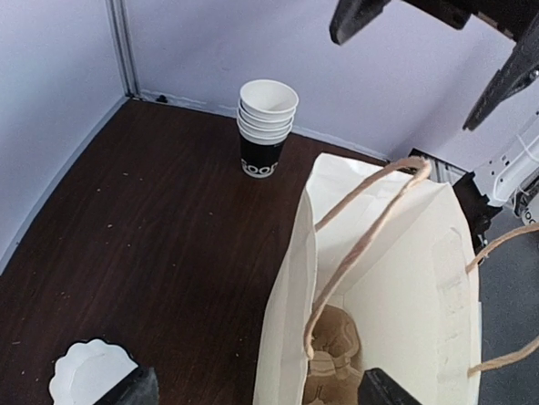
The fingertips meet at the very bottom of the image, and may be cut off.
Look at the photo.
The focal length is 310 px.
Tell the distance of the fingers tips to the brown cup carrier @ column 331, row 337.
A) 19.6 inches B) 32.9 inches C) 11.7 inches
C
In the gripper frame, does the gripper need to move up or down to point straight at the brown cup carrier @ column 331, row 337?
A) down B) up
A
